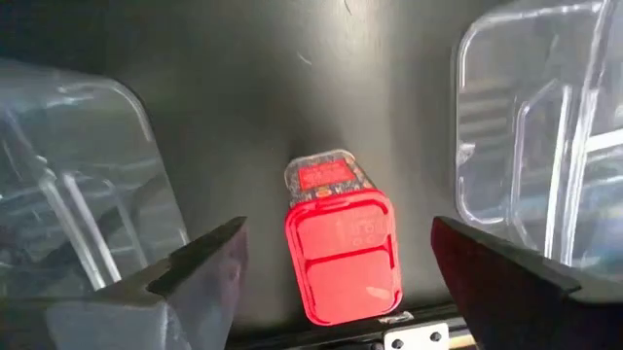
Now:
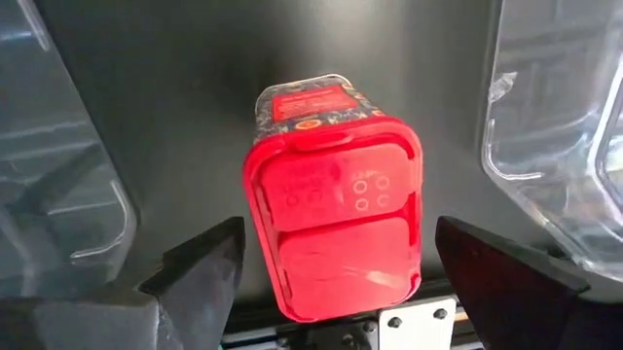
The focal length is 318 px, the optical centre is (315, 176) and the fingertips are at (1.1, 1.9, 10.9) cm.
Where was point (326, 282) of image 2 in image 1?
[338, 294]
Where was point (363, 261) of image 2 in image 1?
[361, 279]
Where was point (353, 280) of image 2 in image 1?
[356, 293]
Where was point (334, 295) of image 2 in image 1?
[343, 303]
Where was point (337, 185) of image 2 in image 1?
[342, 230]
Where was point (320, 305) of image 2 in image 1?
[334, 311]
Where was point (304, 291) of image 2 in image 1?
[323, 300]
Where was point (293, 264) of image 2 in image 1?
[315, 282]
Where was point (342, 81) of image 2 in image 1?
[346, 155]
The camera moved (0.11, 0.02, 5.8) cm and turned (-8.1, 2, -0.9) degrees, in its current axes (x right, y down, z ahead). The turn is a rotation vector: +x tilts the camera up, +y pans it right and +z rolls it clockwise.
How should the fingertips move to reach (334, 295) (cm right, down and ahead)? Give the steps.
In image 1: (343, 303)
Lens distortion: small
Without the rotation = (343, 303) rotated by (8.1, -2, 0.9) degrees = (329, 253)
Disparity in y = 253 - 295 = -42 px
Pixels from centre = 253 - 176 = 77 px
Depth = (focal length * move down - pixels from centre * move ahead) / disparity = (318 * 0.02 - 77 * 5.8) / (-42) = (6.36 - 446.6) / (-42) = -440.24 / (-42) = 10.5 cm
Right of the camera = (x - centre x) * depth / focal length = (334 - 315) * 10.5 / 318 = 0.6 cm
Down from the camera = (y - centre y) * depth / focal length = (295 - 176) * 10.5 / 318 = 3.9 cm
Offset = (right, down, depth) - fingertips = (0.6, 3.9, 10.5) - (1.1, 1.9, 10.9) = (-0.5, 2.0, -0.4) cm
Would closing now pinch that exact spot? no
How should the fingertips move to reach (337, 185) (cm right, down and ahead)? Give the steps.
In image 1: (342, 230)
Lens distortion: small
Without the rotation = (342, 230) rotated by (8.1, -2, 0.9) degrees = (330, 185)
Disparity in x = 330 - 337 = -7 px, too small to triangulate
Estimated depth: about 8.2 cm
Right of the camera = (x - centre x) * depth / focal length = (337 - 315) * 8.2 / 318 = 0.6 cm
Down from the camera = (y - centre y) * depth / focal length = (185 - 176) * 8.2 / 318 = 0.2 cm
Offset = (right, down, depth) - fingertips = (0.6, 0.2, 8.2) - (1.1, 1.9, 10.9) = (-0.5, -1.7, -2.7) cm
Would closing now pinch that exact spot? no
